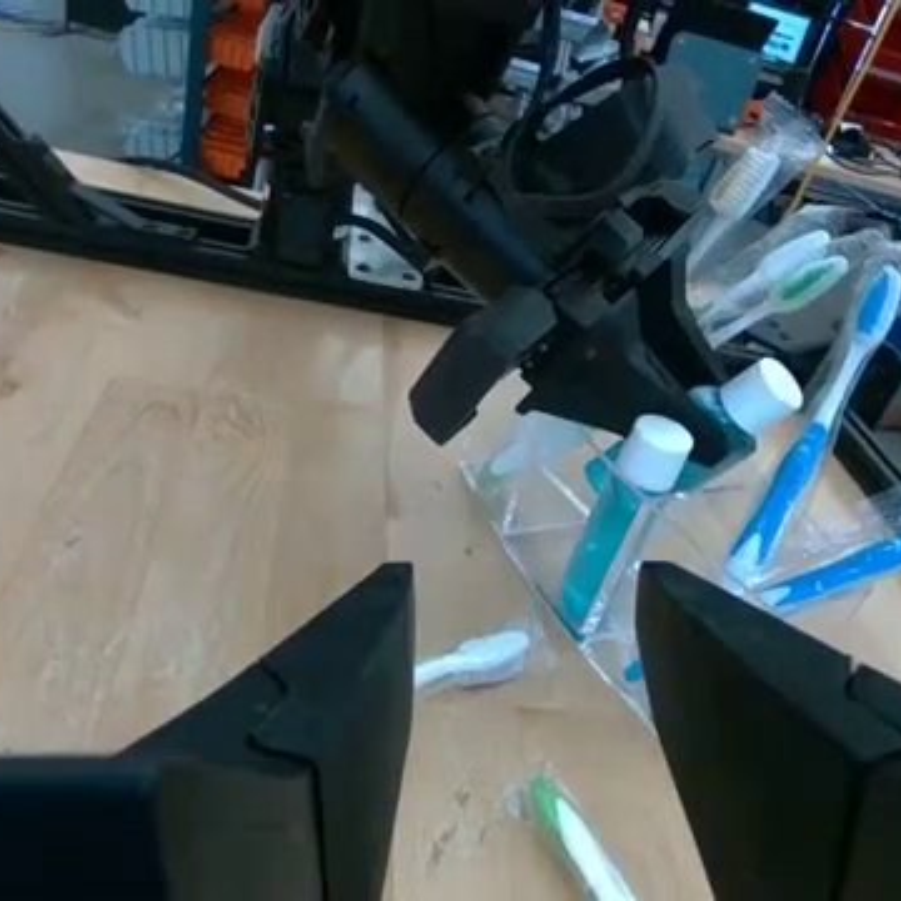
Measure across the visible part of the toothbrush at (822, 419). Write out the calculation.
Real size ~ 12.8 cm
Edges: (740, 577), (898, 273)
Size in pixels = sqrt((898 - 740)**2 + (577 - 273)**2) = 343 px
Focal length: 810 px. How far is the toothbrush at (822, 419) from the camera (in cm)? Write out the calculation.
Distance = focal length * real size / size in pixels = 810 * 12.8 / 343 = 30.2 cm
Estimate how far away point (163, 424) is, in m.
0.384
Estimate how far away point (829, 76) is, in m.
3.789
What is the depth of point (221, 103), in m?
2.336
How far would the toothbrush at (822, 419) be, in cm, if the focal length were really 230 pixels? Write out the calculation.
Distance = focal length * real size / size in pixels = 230 * 12.8 / 343 = 8.6 cm
